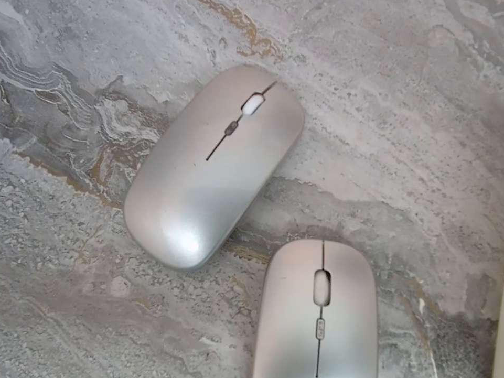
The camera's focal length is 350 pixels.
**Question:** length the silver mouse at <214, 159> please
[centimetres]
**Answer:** 11

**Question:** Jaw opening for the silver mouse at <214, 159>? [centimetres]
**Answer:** 5

